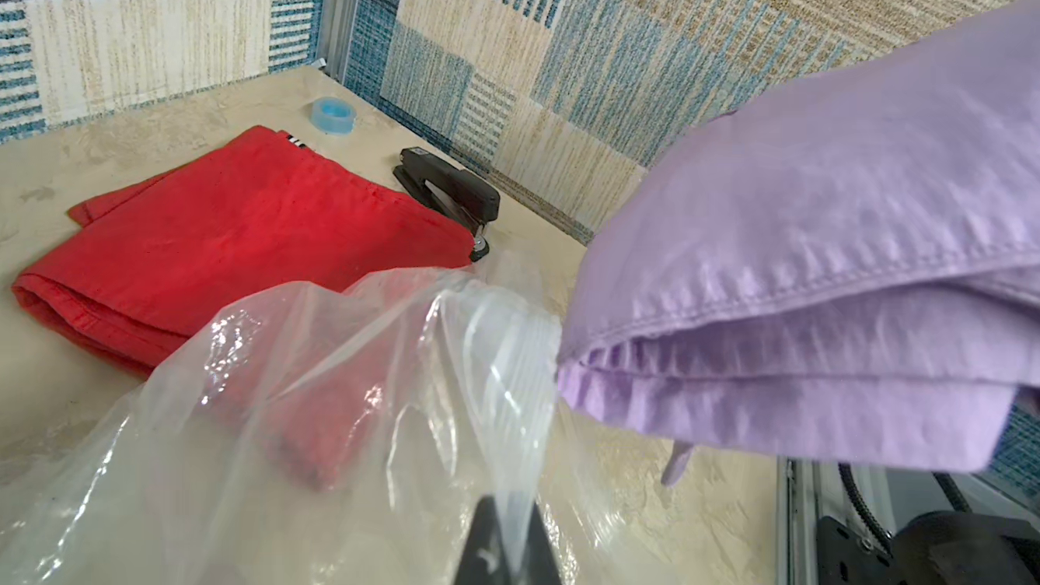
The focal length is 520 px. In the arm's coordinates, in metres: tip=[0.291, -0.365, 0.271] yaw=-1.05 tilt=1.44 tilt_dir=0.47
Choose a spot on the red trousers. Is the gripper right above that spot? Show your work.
Red trousers: pixel (240, 245)
Where the gripper would land: below the image
Error right in the image ≈ -0.157 m
Error up in the image ≈ 0.299 m
Image right, in the arm's axes = (cos(yaw), sin(yaw)) = (cos(-1.05), sin(-1.05)) = (0.498, -0.867)
Image up, in the arm's axes = (-sin(yaw), cos(yaw)) = (0.867, 0.498)
Move = error right * image right + error up * image up = -0.157 * (0.498, -0.867) + 0.299 * (0.867, 0.498) = (0.181, 0.285) m
New position = tip + move = (0.291, -0.365) + (0.181, 0.285) = (0.472, -0.080) m
Length of the move = sqrt(0.181^2 + 0.285^2) = 0.338 m
Lined up (within 0.02 m)? 0.338 >= 0.02, so no
